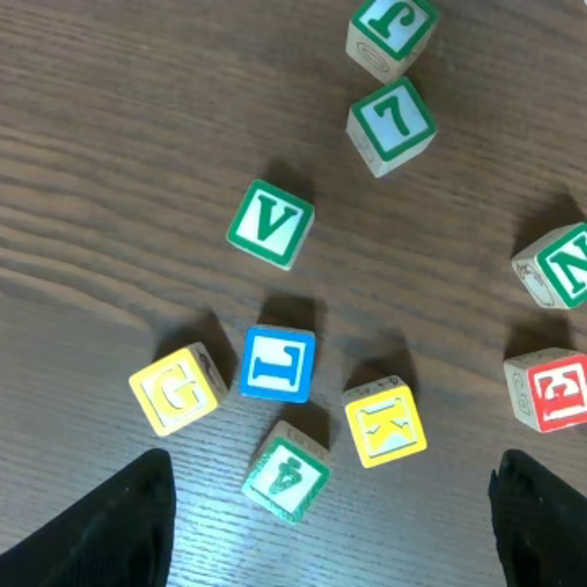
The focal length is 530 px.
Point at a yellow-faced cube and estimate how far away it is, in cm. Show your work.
Location: (180, 385)
Edge pixels: (163, 359), (196, 419)
Size in the image = √((196 − 163)² + (419 − 359)²) = 68 px
Real size ≈ 3.0 cm
Distance = focal length × real size ÷ size in the image = 530 × 3.0 ÷ 68 = 23.4 cm
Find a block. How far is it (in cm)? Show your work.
Location: (393, 129)
Edge pixels: (371, 95), (410, 157)
Size in the image = √((410 − 371)² + (157 − 95)²) = 73 px
Real size ≈ 3.3 cm
Distance = focal length × real size ÷ size in the image = 530 × 3.3 ÷ 73 = 24.0 cm
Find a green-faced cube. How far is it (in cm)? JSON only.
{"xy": [566, 268], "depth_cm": 23.7}
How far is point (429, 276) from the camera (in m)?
0.266
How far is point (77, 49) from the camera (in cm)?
26.1
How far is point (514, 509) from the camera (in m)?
0.083
